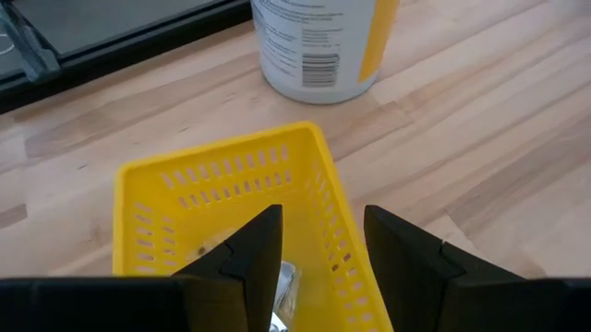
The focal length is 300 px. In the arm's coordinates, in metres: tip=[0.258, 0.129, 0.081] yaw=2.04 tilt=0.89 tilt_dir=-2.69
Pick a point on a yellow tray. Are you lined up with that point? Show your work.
Yellow tray: pixel (222, 199)
Spot straight below the gripper: (311, 272)
Error right in the picture ≈ -0.059 m
Error up in the picture ≈ 0.045 m
Picture right, in the arm's axes = (cos(yaw), sin(yaw)) = (cos(2.04), sin(2.04)) = (-0.452, 0.892)
Picture up, in the arm's axes = (-sin(yaw), cos(yaw)) = (-0.892, -0.452)
Move = error right × picture right + error up × picture up = -0.059 × (-0.452, 0.892) + 0.045 × (-0.892, -0.452) = (-0.013, -0.073) m
Target = tip + move = (0.258, 0.129) + (-0.013, -0.073) = (0.245, 0.056) m
Length of the move = √((-0.013)² + (-0.073)²) = 0.074 m
Lined up (within 0.02 m)? 0.074 ≥ 0.02, so no
